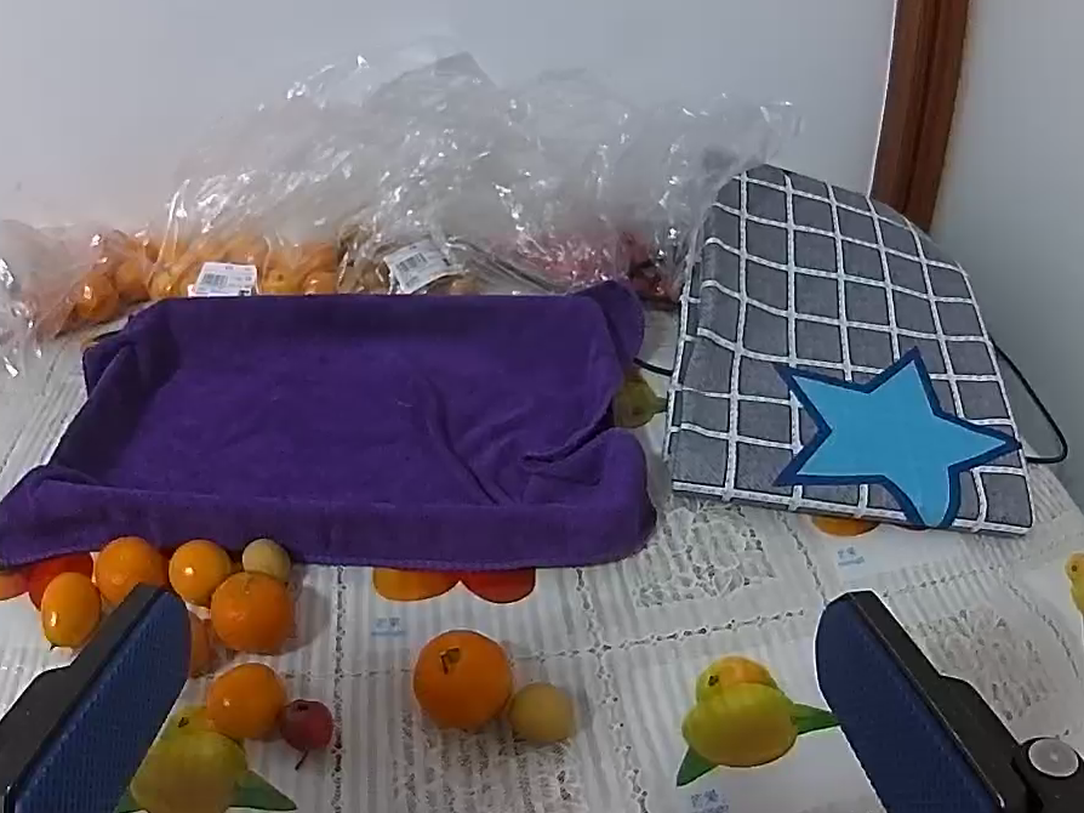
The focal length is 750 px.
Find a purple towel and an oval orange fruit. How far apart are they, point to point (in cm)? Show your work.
Purple towel: pixel (363, 432), depth ≈ 45.7 cm
Oval orange fruit: pixel (463, 678), depth ≈ 28.9 cm
Offset in the image plane ≈ 11.4 cm
Depth offset = 45.7 - 28.9 = 16.8 cm
Total distance = √(offset in the image plane² + depth offset²) = √(11.4² + 16.8²) = 20.3 cm
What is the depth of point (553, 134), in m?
0.490
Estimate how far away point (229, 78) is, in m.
0.590
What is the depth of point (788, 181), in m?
0.572
